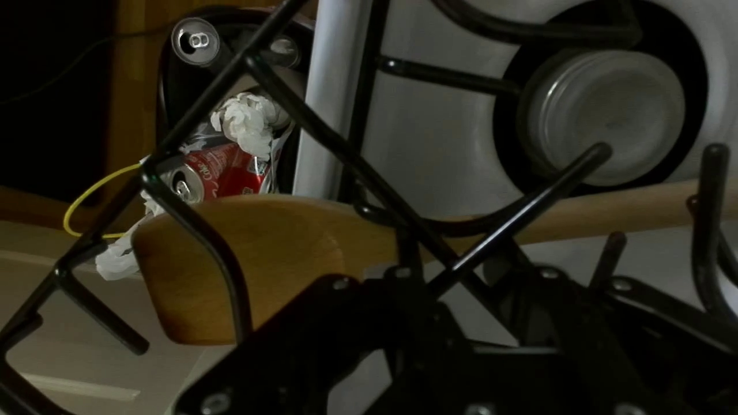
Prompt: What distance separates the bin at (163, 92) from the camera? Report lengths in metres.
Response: I'd say 0.510 m.

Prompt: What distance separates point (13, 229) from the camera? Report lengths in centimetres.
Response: Around 113.9 cm.

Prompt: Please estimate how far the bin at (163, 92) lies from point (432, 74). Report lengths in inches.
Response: ~18.1 in

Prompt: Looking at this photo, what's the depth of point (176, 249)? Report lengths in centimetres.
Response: Approximately 17.9 cm.

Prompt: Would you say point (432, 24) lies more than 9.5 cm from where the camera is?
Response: yes

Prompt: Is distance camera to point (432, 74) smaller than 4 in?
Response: no

